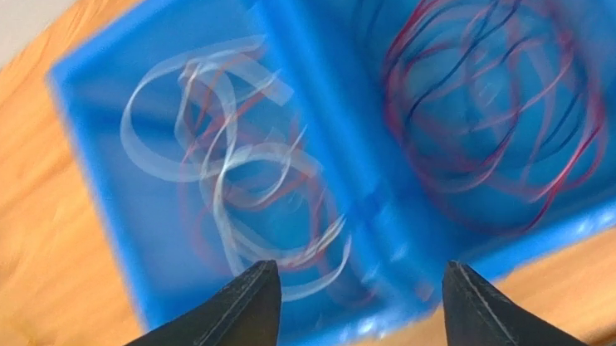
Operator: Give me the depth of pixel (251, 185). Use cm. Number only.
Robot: 41.9
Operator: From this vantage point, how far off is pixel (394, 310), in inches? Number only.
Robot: 12.5
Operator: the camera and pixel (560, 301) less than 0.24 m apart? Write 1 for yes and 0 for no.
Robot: 0
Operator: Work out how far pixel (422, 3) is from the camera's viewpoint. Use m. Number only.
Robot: 0.375
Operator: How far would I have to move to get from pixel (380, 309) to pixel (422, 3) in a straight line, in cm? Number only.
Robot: 21.1
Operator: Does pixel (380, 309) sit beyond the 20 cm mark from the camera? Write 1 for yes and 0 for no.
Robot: 1
